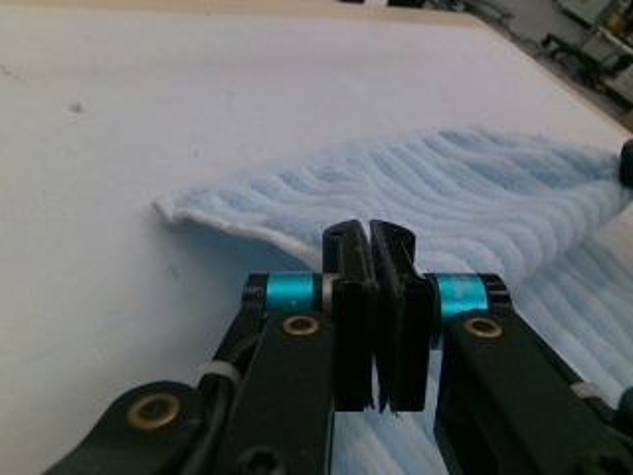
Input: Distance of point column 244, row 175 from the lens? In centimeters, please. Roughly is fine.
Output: The camera sees point column 244, row 175 at a depth of 21 cm.
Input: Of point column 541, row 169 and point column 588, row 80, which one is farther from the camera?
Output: As for point column 588, row 80 and point column 541, row 169, the farther away is point column 588, row 80.
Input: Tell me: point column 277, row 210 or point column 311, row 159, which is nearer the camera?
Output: In the comparison between point column 277, row 210 and point column 311, row 159, the closer to the camera is point column 277, row 210.
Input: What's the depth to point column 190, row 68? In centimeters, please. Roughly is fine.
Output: In camera coordinates, point column 190, row 68 has a depth of 26 cm.
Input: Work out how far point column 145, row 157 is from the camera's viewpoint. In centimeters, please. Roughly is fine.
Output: Seen from the camera, point column 145, row 157 lies at a depth of 20 cm.
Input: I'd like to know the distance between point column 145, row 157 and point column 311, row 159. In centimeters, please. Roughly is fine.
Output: As the crow flies, point column 145, row 157 to point column 311, row 159 is 8 cm.
